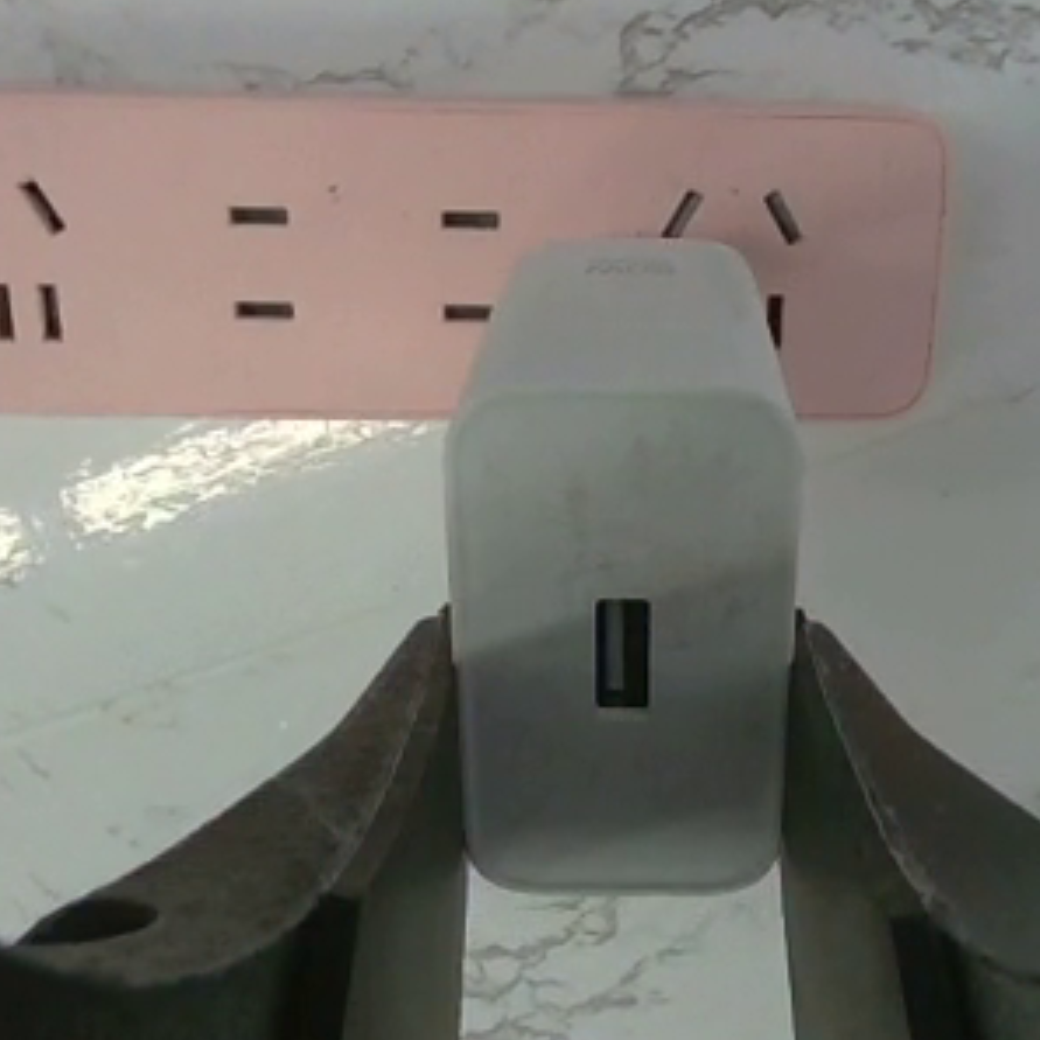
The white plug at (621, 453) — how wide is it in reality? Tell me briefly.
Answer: Probably around 31 millimeters.
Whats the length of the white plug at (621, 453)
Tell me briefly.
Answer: Roughly 71 millimeters.
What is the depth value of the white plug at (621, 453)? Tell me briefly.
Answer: Its depth is about 118 millimeters.
